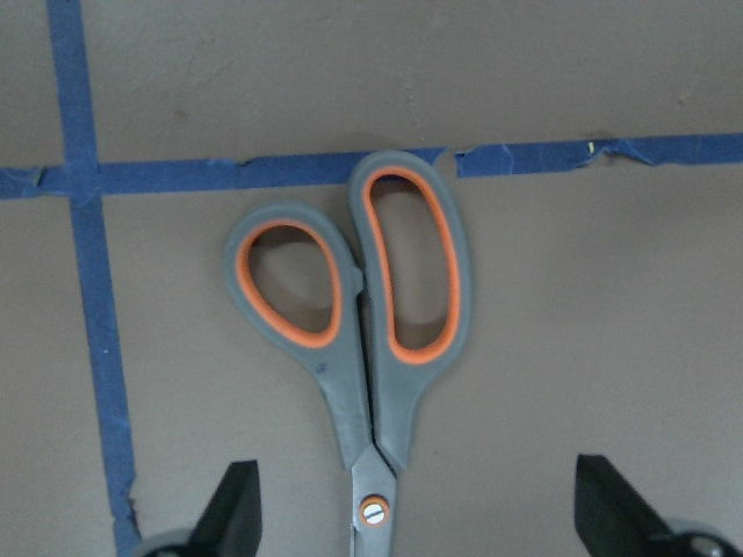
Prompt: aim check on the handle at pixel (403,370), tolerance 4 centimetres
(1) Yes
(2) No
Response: 1

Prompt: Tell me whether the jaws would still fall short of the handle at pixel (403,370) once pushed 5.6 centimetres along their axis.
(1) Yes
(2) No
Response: 2

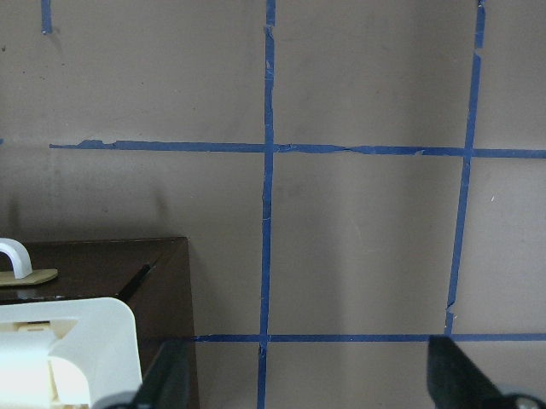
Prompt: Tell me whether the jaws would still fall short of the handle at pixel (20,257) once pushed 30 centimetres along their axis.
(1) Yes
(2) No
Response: 2

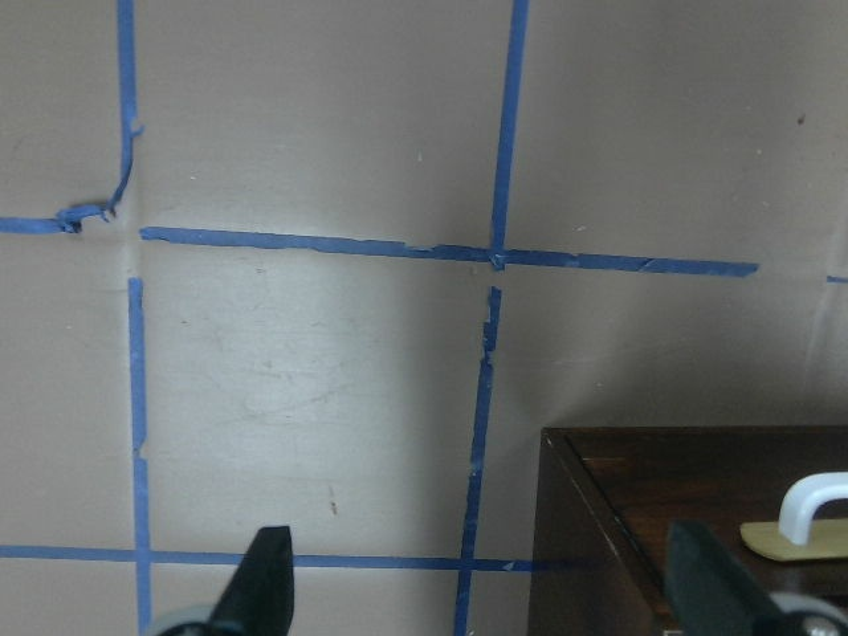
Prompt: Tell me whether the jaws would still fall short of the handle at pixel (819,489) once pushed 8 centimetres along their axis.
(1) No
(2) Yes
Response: 2

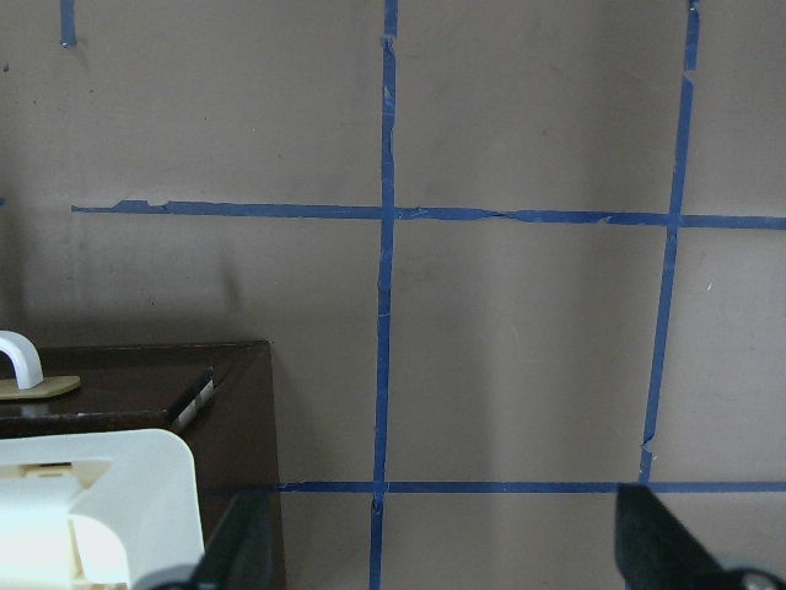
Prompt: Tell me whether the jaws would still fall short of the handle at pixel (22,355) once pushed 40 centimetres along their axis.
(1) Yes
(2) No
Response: 2

